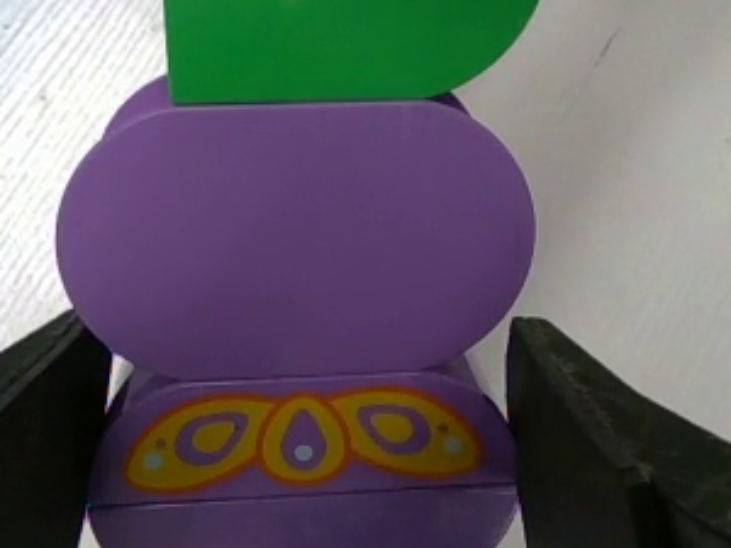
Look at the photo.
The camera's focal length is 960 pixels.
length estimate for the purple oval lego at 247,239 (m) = 0.06
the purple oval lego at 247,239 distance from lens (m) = 0.12
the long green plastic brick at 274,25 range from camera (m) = 0.11
